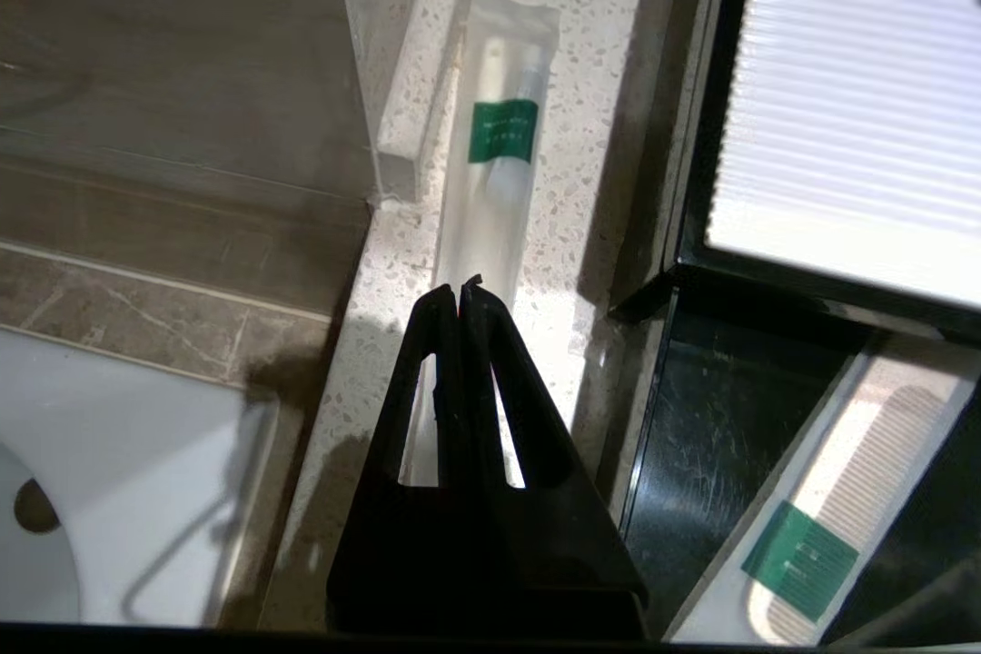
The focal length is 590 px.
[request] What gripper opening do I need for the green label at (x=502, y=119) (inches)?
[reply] 1.0
